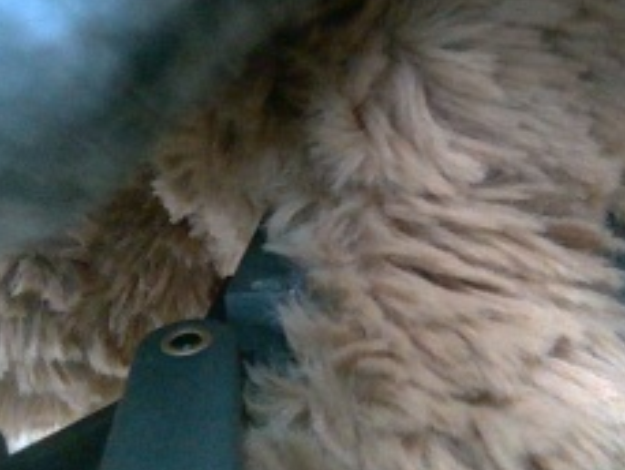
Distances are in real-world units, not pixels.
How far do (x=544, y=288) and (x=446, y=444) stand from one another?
21 mm

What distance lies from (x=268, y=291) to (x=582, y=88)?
1.87 inches

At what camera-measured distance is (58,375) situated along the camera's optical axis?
11.5 cm

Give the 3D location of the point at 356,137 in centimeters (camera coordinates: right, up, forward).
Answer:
(0.6, 1.2, 7.4)

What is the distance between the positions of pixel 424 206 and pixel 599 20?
33 mm

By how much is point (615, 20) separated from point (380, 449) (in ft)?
0.194

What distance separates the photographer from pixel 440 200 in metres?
0.070

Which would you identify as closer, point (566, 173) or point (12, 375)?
point (566, 173)

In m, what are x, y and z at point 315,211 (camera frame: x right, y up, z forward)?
(0.001, 0.003, 0.075)

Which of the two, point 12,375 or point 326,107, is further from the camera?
point 12,375

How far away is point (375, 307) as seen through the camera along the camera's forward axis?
0.219 ft

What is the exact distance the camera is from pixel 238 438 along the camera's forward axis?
6.0 centimetres

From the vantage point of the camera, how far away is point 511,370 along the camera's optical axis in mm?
61

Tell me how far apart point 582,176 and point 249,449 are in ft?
0.165

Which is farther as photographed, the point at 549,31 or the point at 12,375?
the point at 12,375

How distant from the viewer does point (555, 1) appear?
0.230ft

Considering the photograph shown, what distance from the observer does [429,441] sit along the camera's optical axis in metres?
0.061

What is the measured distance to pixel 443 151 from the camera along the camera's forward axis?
0.071m

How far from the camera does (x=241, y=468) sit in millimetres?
57

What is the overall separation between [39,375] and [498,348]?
8.6 cm

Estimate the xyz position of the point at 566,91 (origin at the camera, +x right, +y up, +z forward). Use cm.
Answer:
(3.3, 1.8, 7.2)
